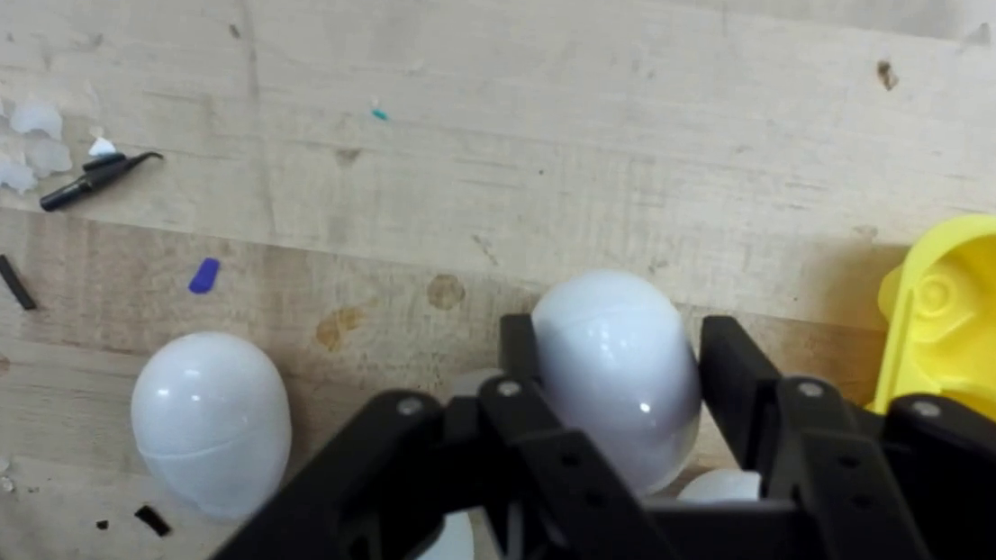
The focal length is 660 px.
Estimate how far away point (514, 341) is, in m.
0.149
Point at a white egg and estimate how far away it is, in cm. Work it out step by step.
Location: (211, 402)
Opposite edges: (211, 332), (211, 515)
Span in pixels = 515 - 332 = 183 px
Physical span: about 5.7 cm
Distance = focal length * physical span / span in pixels = 660 * 5.7 / 183 = 20.6 cm
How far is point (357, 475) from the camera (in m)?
0.098
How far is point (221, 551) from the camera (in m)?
0.085
